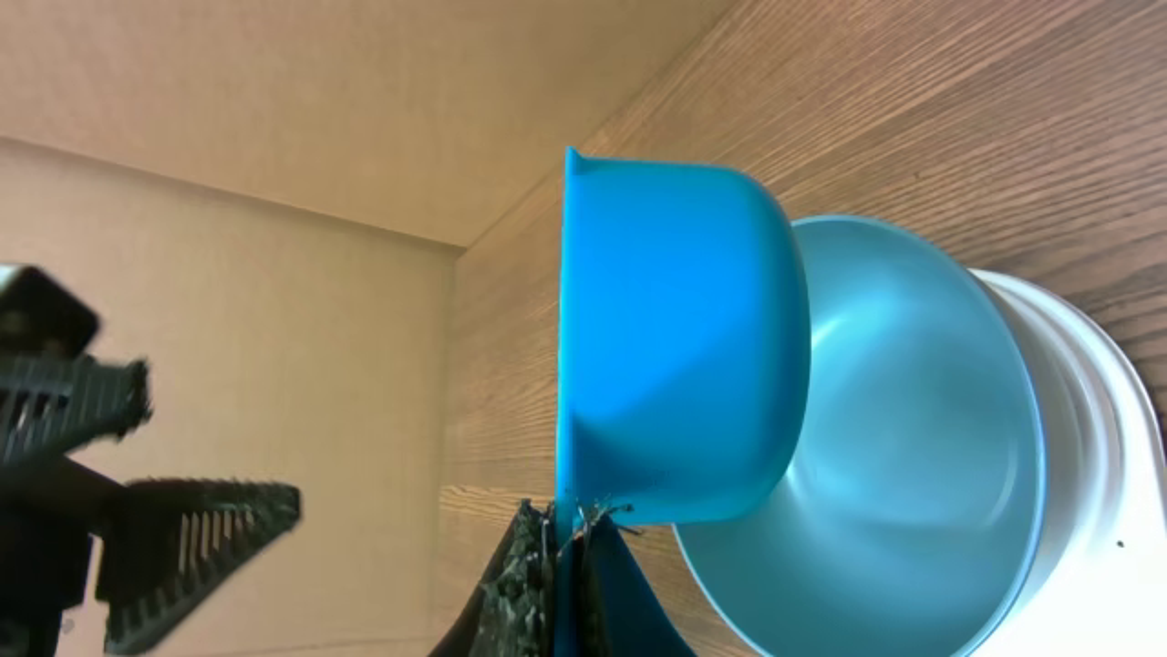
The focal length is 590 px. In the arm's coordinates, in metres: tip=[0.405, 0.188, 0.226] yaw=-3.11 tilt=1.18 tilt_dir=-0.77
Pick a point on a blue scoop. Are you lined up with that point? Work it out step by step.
Blue scoop: pixel (682, 303)
Spot straight below the gripper: (1115, 526)
Offset right in the image ≈ 0.015 m, after correcting for the viewing angle (in raw pixels, the point is left of the landing spot)
Offset up in the image ≈ 0.038 m
Image right, in the arm's axes = (cos(yaw), sin(yaw)) = (cos(-3.11), sin(-3.11)) = (-1.000, -0.032)
Image up, in the arm's axes = (-sin(yaw), cos(yaw)) = (0.032, -1.000)
Move = offset right × image right + offset up × image up = 0.015 × (-1.000, -0.032) + 0.038 × (0.032, -1.000) = (-0.014, -0.038) m
Goal = tip + move = (0.405, 0.188) + (-0.014, -0.038) = (0.391, 0.150) m
Distance to move = √((-0.014)² + (-0.038)²) = 0.040 m
Lined up (within 0.02 m)? 0.040 ≥ 0.02, so no
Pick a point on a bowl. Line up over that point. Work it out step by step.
Bowl: pixel (872, 564)
Spot straight below the gripper: (1115, 526)
Offset right in the image ≈ -0.085 m
Offset up in the image ≈ -0.018 m
Image right, in the arm's axes = (cos(yaw), sin(yaw)) = (cos(-3.11), sin(-3.11)) = (-1.000, -0.032)
Image up, in the arm's axes = (-sin(yaw), cos(yaw)) = (0.032, -1.000)
Move = offset right × image right + offset up × image up = -0.085 × (-1.000, -0.032) + (-0.018) × (0.032, -1.000) = (0.084, 0.021) m
Goal = tip + move = (0.405, 0.188) + (0.084, 0.021) = (0.489, 0.209) m
Distance to move = √(0.084² + 0.021²) = 0.087 m
Lined up before moving (within 0.02 m)? 0.087 ≥ 0.02, so no
